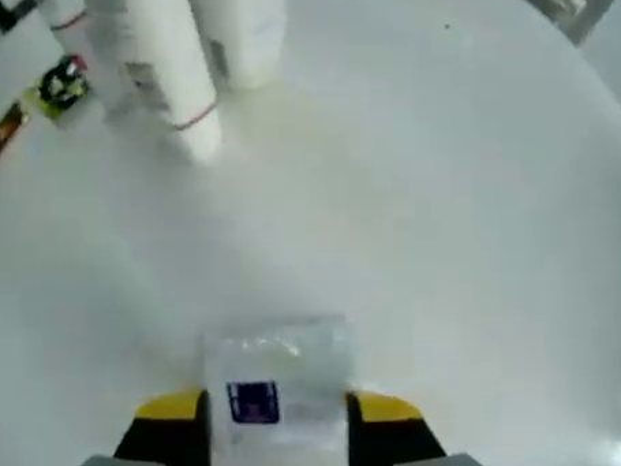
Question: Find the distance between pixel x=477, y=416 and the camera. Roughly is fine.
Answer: ~13 cm

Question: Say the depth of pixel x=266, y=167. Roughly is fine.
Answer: ~16 cm

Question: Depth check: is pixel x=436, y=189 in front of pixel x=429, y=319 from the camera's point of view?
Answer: nope

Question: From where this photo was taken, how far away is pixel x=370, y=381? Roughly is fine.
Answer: ~13 cm

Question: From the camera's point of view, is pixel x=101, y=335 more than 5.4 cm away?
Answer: yep

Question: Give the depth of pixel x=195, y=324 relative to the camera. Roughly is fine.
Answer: ~13 cm

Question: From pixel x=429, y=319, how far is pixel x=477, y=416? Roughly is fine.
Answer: ~7 cm

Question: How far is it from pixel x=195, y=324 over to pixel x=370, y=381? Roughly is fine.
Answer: ~9 cm

